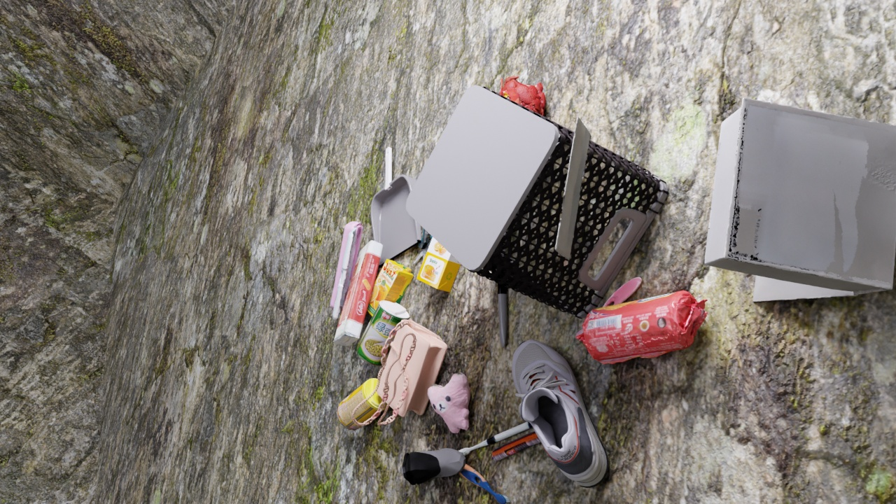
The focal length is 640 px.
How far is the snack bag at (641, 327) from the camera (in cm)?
87.2
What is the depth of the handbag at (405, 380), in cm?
116.8
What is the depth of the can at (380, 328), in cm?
130.4
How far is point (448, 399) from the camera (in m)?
1.092
